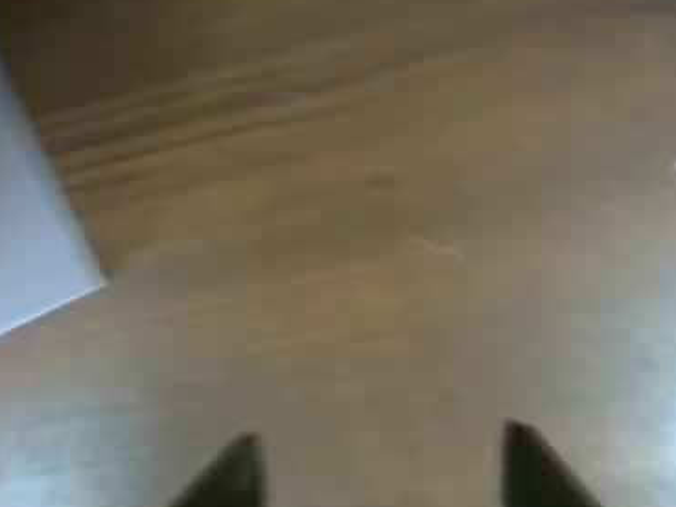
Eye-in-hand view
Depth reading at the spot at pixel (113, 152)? 0.273 m
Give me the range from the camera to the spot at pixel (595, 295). 0.242 m
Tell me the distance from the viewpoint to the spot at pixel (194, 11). 0.252 m
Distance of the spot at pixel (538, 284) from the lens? 0.246 m
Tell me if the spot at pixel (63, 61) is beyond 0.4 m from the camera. nope
